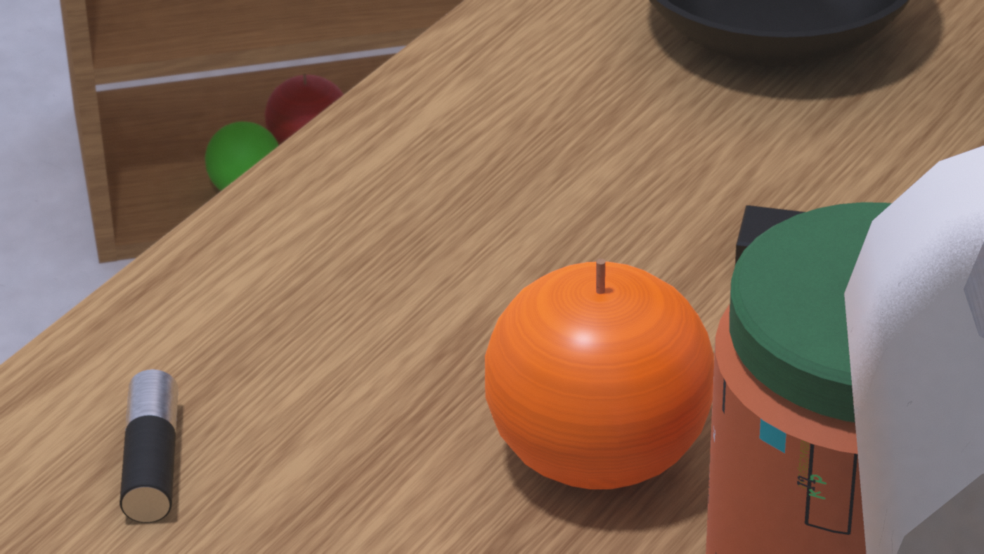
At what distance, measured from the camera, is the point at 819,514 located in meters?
0.665

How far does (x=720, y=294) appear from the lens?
0.832 metres

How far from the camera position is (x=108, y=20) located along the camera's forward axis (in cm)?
229.6

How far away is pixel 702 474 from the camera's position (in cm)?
76.7

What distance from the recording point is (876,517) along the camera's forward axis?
537 millimetres

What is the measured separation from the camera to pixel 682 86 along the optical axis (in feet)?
3.027

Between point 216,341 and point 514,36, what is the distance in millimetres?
189

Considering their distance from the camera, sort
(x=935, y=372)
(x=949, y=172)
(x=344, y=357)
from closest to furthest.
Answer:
(x=935, y=372), (x=949, y=172), (x=344, y=357)

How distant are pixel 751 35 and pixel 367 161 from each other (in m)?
0.132

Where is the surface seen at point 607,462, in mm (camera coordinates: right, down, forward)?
(31, 50, 734)

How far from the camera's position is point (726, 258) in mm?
846

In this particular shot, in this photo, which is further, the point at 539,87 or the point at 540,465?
the point at 539,87

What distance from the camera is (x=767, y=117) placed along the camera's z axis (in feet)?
2.976

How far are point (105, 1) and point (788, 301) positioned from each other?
172.1 cm

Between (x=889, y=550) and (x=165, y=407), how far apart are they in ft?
0.995

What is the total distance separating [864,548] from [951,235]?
0.425 ft

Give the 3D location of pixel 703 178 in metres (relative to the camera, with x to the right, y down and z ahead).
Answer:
(0.068, -0.032, 0.880)

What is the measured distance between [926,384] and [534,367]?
207 millimetres

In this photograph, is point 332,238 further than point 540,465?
Yes

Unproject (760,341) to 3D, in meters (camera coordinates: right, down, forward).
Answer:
(0.064, 0.015, 0.654)

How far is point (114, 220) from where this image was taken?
7.800 feet

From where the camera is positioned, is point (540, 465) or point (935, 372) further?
point (540, 465)

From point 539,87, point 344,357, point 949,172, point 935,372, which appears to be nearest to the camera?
point 935,372
